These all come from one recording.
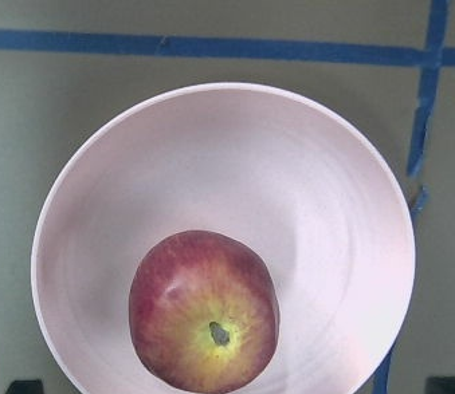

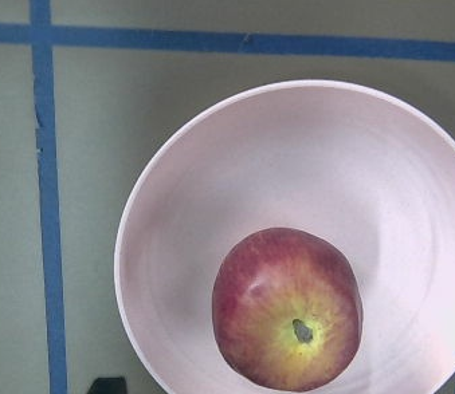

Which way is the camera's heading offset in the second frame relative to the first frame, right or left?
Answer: left
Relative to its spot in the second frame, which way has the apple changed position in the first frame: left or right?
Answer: left
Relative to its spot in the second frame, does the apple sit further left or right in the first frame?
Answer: left
